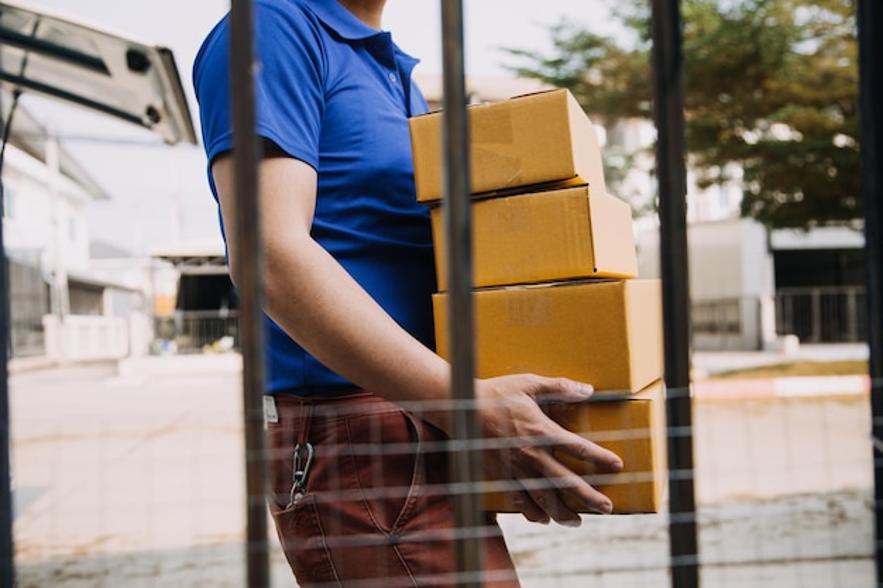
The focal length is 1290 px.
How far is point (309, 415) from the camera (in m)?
1.479
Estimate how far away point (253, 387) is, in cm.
118.9
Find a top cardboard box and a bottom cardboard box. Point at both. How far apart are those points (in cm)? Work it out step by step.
Top cardboard box: at (514, 147), depth ~ 145.9 cm
Bottom cardboard box: at (622, 439), depth ~ 141.4 cm
Gap in the image plane ~ 34.5 cm
Depth gap = 145.9 - 141.4 = 4.5 cm
Total distance = sqrt(gap in the image plane**2 + depth gap**2) = sqrt(34.5**2 + 4.5**2) = 34.8 cm
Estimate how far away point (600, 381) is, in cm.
142.3
